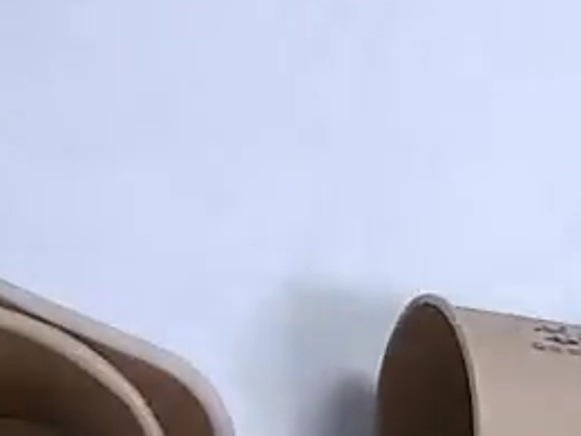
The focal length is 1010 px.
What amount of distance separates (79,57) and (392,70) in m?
0.101

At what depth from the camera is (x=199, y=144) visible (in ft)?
1.078

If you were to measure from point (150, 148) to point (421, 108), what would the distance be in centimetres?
8.7

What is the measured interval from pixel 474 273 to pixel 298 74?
8.4 cm

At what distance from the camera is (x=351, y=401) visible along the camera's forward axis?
0.309m

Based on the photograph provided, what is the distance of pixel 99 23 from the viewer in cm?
33.7

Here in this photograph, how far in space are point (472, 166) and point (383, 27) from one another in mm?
54

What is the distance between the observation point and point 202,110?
1.089 ft

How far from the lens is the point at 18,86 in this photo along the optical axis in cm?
32.8

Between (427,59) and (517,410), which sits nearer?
(517,410)

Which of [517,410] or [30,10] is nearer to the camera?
[517,410]

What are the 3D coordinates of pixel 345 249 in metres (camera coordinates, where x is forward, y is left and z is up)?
(0.323, -0.017, -0.010)

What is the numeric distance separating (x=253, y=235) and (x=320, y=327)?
3.5 centimetres

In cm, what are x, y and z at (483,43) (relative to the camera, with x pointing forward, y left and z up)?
(34.8, -6.0, 5.5)

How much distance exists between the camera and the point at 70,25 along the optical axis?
0.336 metres

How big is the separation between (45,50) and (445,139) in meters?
0.132

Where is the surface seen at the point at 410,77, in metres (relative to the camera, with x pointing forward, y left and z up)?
(0.342, -0.037, 0.045)

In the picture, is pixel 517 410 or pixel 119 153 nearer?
pixel 517 410

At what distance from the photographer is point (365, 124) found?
1.102 feet

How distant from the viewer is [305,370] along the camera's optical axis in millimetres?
311

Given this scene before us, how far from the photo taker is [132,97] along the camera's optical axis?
1.086 feet
